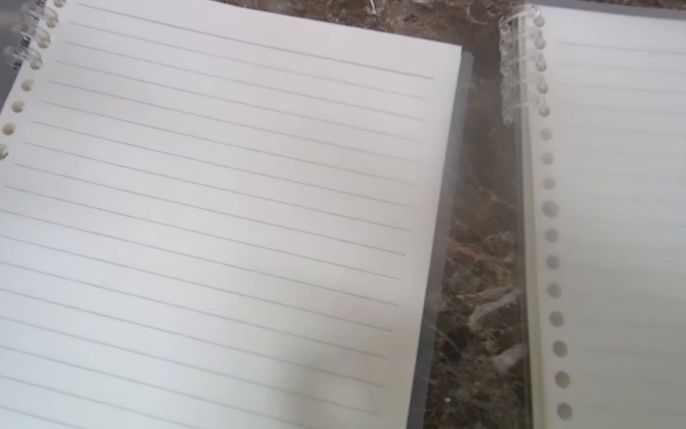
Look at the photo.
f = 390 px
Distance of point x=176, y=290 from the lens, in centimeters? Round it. 14 cm
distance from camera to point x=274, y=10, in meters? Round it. 0.18 m
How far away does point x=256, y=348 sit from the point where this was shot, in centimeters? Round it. 14 cm
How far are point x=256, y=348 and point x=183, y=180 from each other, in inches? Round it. 3 in
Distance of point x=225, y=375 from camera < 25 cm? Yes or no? yes
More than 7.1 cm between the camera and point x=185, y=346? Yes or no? yes
